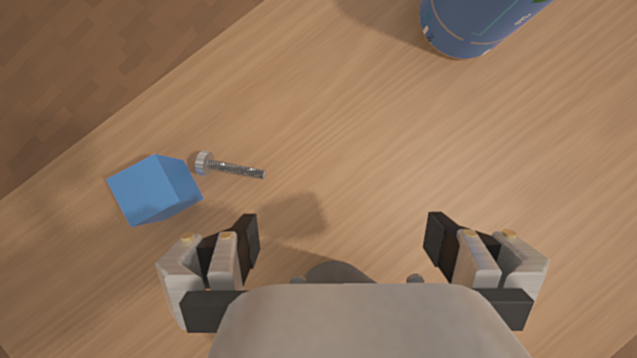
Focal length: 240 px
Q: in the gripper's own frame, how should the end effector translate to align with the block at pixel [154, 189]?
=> Left: 12.0 cm and up: 0.3 cm.
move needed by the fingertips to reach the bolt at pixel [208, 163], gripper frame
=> Left: 9.6 cm, up: 1.1 cm and forward: 7.4 cm.
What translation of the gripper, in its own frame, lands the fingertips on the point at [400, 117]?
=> Right: 5.7 cm, up: 4.2 cm and forward: 10.5 cm.
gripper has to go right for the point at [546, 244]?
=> Yes.
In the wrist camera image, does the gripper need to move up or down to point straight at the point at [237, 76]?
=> Up.
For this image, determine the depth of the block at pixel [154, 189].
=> 16.2 cm.
